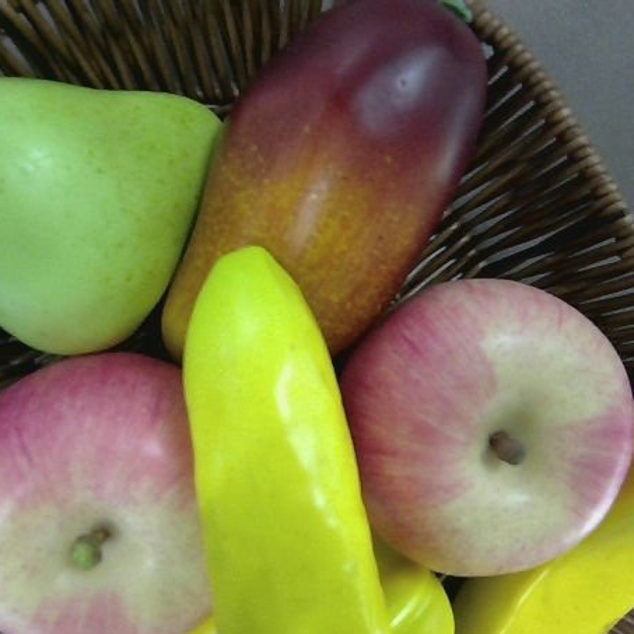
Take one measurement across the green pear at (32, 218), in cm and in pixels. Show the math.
Real size ≈ 6.2 cm
Endpoints: (1, 325), (72, 85)
Apparent size = √((72 - 1)² + (325 - 85)²) = 250 px
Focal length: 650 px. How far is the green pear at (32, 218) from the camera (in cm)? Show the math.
Depth = focal length × real size / apparent size = 650 × 6.2 / 250 = 16.1 cm
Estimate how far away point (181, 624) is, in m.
0.159
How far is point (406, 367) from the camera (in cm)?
16.3
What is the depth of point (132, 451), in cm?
15.4
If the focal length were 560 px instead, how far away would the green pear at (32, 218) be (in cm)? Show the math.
Depth = focal length × real size / apparent size = 560 × 6.2 / 250 = 13.9 cm
